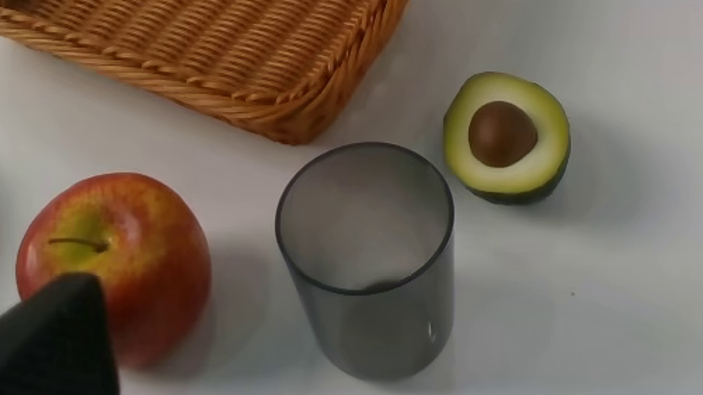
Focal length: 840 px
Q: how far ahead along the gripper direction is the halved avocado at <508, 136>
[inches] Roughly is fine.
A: 11 inches
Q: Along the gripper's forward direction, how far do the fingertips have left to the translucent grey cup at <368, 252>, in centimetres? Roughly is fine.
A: 24 centimetres
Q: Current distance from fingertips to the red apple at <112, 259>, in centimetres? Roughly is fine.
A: 27 centimetres
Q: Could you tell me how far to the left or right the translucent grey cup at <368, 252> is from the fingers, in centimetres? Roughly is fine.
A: 2 centimetres left
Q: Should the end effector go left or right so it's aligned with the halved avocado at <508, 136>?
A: right
